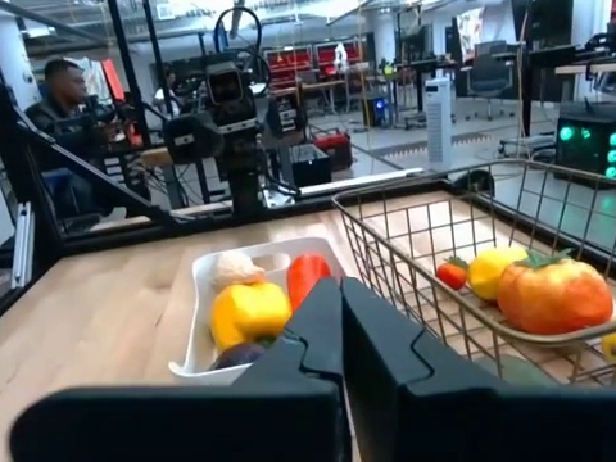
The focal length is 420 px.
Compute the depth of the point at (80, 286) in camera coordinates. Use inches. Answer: 24 in
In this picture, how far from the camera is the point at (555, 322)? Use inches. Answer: 13 in
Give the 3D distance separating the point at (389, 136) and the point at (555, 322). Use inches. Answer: 185 in
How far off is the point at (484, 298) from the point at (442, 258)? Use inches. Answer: 4 in
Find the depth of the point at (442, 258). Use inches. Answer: 21 in
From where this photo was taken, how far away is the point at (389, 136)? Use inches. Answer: 190 in
